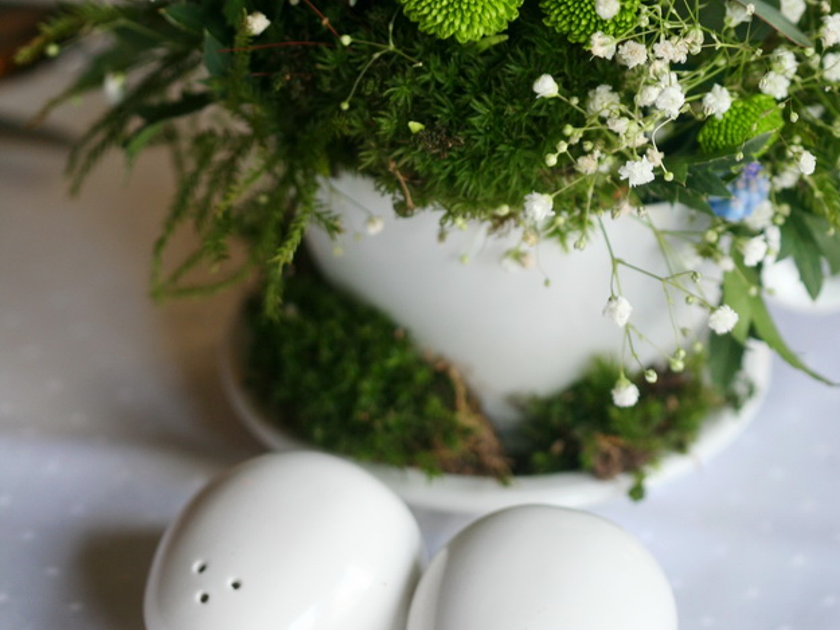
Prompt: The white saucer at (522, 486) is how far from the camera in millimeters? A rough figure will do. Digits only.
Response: 512

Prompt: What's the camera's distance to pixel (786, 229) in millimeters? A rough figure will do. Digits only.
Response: 493

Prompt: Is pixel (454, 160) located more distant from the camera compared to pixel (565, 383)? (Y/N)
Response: N

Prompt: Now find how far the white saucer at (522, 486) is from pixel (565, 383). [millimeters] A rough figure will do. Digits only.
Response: 34

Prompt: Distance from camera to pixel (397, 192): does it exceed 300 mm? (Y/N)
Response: Y

